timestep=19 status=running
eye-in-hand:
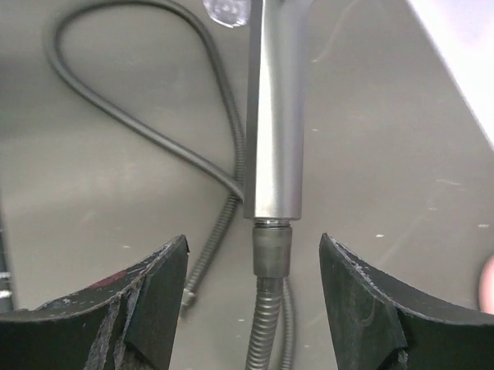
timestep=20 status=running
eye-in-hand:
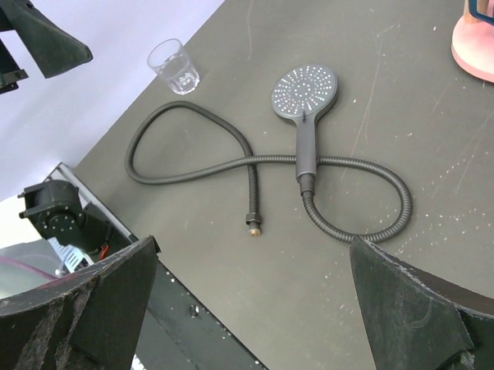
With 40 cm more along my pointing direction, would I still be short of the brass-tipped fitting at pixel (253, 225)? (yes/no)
No.
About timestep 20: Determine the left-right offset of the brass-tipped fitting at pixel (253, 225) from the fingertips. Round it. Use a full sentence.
For the fingers to line up with the brass-tipped fitting at pixel (253, 225), the hand should shift 1 cm left.
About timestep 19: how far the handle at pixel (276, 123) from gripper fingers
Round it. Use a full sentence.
From the fingertips, the distance to the handle at pixel (276, 123) comes to 7 cm.
